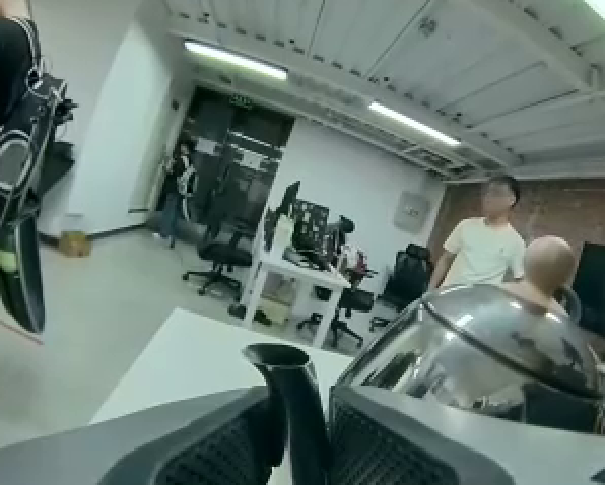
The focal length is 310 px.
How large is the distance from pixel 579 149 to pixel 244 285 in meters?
4.253

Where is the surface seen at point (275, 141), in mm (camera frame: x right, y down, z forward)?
(-439, -1636, 4775)

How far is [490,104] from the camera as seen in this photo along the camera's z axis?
2917 mm

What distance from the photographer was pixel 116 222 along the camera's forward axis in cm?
372.0

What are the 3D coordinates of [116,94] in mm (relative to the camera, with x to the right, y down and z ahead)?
(-1943, -1555, 2736)

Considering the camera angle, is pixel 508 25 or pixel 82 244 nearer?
pixel 508 25

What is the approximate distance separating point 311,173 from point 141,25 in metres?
3.022

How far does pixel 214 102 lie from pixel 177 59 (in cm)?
95.8

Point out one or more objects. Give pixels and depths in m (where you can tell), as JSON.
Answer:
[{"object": "dark spout", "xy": [297, 423], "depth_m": 0.098}, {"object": "domed lid", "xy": [492, 337]}]

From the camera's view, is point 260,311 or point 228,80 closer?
point 260,311

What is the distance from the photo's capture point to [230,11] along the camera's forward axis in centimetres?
280.5

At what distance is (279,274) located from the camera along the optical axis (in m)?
2.981

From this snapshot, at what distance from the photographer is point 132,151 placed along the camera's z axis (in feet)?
11.722

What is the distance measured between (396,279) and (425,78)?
2.473 m

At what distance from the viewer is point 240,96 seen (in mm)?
4642

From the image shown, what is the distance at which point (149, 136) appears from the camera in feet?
12.872

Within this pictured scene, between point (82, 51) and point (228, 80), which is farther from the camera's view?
point (228, 80)

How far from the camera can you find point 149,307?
2.315 m
